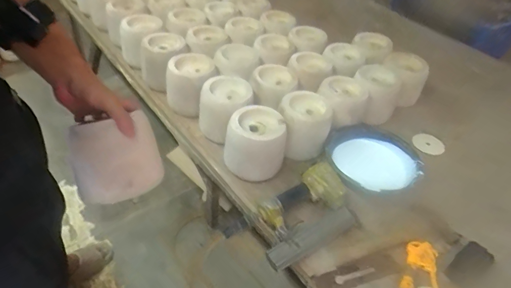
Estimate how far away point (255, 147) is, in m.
0.711
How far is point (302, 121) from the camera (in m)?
0.780
